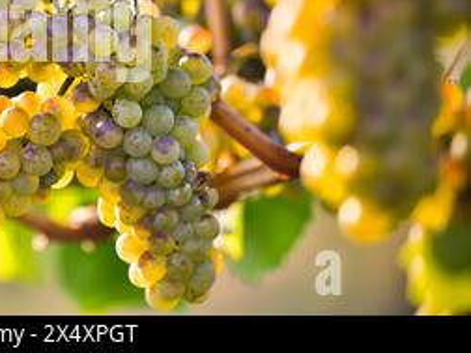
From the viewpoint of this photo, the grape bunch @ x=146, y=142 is 822 mm away.
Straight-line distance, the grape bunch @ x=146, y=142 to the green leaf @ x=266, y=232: 306 mm.
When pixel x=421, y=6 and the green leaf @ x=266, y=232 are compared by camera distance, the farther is the green leaf @ x=266, y=232.
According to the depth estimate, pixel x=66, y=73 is 832 mm from the camera.
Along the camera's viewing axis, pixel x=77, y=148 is 827 mm out.
